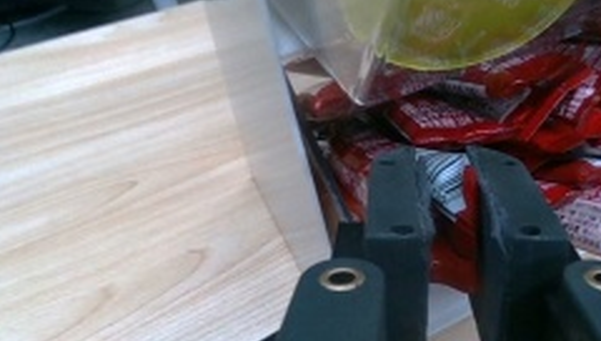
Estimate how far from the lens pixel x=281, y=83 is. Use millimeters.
149
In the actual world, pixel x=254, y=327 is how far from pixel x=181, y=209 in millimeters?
80
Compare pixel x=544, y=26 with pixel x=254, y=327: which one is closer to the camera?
pixel x=544, y=26
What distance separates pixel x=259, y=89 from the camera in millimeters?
180
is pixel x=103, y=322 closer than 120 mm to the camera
No.
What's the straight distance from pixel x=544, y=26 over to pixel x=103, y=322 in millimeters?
212
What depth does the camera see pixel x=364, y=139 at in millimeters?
155
